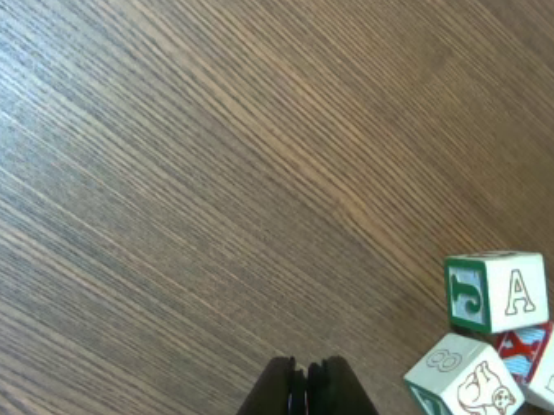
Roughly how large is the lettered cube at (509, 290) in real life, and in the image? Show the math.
Real size ≈ 4.1 cm
Opposite edges: (449, 296), (547, 287)
Size in the image = sqrt((547 - 449)^2 + (296 - 287)^2) = 98 px
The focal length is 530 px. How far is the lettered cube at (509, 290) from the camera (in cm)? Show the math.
Depth = focal length * real size / size in the image = 530 * 4.1 / 98 = 22.2 cm
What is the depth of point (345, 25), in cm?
23.3
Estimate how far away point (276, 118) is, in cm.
21.9
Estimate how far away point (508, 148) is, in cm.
26.0
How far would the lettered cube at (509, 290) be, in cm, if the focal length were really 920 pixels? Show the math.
Depth = focal length * real size / size in the image = 920 * 4.1 / 98 = 38.5 cm
